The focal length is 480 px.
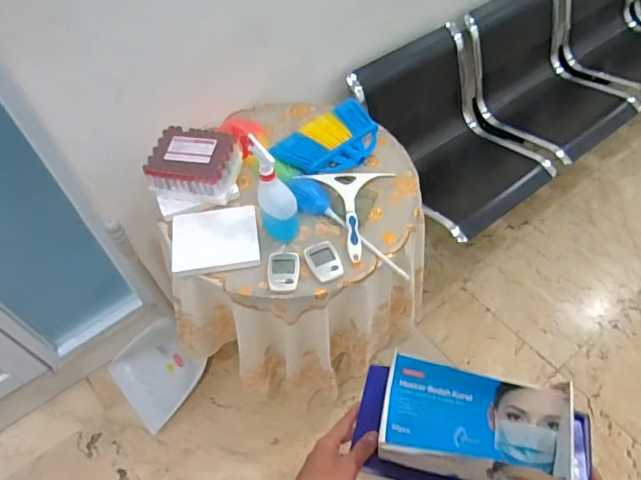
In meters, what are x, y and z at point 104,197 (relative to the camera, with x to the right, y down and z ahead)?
(-0.542, -0.107, 1.201)

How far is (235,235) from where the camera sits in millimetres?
1001

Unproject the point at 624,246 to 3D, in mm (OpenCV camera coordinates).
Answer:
(1104, 24, 1739)

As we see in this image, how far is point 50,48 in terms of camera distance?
102.7 cm

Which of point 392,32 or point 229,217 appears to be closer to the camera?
point 229,217

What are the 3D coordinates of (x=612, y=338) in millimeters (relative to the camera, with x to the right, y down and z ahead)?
(958, 324, 1574)

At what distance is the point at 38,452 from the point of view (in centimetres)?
145.7

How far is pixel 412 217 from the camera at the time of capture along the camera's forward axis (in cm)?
103.8

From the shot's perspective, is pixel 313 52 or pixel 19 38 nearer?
pixel 19 38

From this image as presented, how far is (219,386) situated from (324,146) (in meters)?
0.87

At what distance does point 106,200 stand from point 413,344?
3.394ft

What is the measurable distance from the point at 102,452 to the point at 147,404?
0.18 meters

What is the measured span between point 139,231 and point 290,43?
0.65 m

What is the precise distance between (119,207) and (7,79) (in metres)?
0.37

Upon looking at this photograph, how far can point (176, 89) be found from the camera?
124.6 centimetres

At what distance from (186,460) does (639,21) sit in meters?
2.35

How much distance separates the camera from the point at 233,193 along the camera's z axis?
41.64 inches

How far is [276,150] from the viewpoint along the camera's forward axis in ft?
3.59

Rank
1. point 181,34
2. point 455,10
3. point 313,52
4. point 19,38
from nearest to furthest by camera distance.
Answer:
point 19,38 → point 181,34 → point 313,52 → point 455,10

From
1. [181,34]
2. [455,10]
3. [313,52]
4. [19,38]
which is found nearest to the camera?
[19,38]

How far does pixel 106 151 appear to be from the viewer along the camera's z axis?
1170mm

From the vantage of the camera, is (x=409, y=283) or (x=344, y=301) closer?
(x=344, y=301)

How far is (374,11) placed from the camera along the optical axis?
1.36 metres
